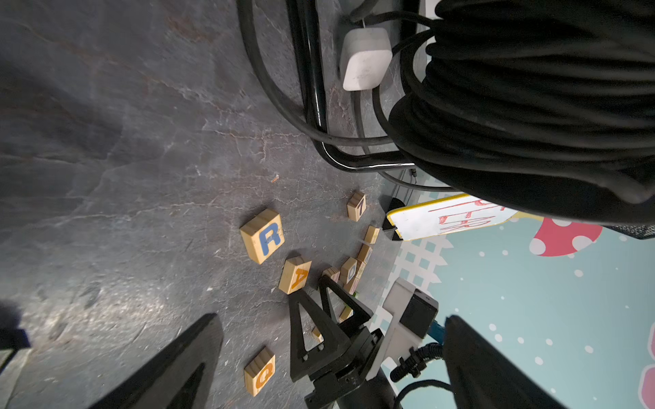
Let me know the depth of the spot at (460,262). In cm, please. about 76.6 cm
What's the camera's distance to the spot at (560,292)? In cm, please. about 64.4 cm
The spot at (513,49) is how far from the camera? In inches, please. about 4.5 in
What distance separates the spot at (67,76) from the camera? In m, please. about 0.083 m
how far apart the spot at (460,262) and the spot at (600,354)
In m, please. about 0.356 m
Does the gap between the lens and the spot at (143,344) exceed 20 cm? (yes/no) no
